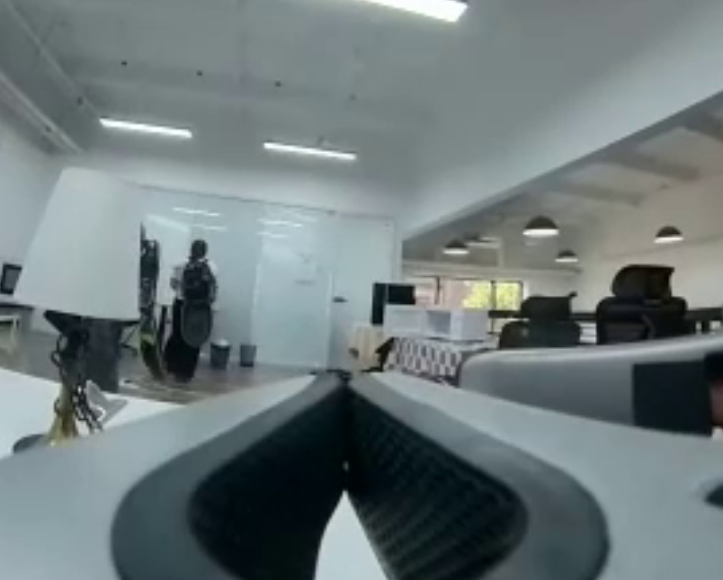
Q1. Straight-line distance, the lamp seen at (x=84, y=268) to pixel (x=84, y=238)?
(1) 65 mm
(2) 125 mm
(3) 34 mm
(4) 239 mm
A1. (3) 34 mm

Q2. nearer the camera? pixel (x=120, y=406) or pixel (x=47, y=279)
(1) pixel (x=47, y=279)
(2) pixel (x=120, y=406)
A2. (1) pixel (x=47, y=279)

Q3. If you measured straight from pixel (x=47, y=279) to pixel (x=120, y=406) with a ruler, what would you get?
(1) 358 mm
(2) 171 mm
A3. (1) 358 mm

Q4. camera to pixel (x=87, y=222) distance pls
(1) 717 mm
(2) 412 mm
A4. (2) 412 mm

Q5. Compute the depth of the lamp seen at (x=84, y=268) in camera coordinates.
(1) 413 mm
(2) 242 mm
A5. (1) 413 mm

